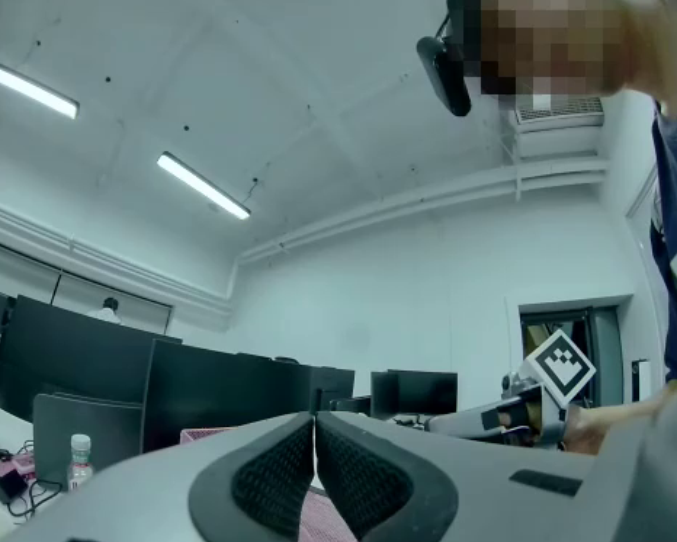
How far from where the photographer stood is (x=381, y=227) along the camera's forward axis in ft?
9.236

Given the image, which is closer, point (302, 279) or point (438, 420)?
point (438, 420)

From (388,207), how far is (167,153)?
230.4 cm

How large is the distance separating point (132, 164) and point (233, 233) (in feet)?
6.211

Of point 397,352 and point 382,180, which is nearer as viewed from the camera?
point 397,352

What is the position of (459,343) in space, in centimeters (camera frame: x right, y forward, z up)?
(108.2, 176.4, -60.3)

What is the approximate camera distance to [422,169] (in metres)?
2.506

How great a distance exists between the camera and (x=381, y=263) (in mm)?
2581

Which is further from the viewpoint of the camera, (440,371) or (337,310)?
(337,310)

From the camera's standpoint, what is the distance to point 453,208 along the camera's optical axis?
238.2cm

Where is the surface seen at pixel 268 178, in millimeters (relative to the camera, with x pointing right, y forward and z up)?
(-884, 2716, 1237)

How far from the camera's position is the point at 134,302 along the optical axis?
237.5 cm

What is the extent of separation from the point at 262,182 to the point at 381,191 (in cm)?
155.3

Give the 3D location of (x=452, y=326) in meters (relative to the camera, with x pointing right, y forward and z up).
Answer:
(1.047, 1.869, -0.472)

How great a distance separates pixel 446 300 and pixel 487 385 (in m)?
0.841

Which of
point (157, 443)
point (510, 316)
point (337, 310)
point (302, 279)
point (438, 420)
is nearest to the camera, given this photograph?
point (438, 420)

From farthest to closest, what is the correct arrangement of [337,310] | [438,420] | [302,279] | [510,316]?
[302,279]
[337,310]
[510,316]
[438,420]

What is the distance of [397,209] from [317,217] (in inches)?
54.50

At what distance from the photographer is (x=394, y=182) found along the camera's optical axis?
8.924 feet

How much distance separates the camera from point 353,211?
2632 millimetres

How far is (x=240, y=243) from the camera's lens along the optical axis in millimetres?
3829

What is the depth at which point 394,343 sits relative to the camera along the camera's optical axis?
208.2cm

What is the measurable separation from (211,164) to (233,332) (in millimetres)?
2664
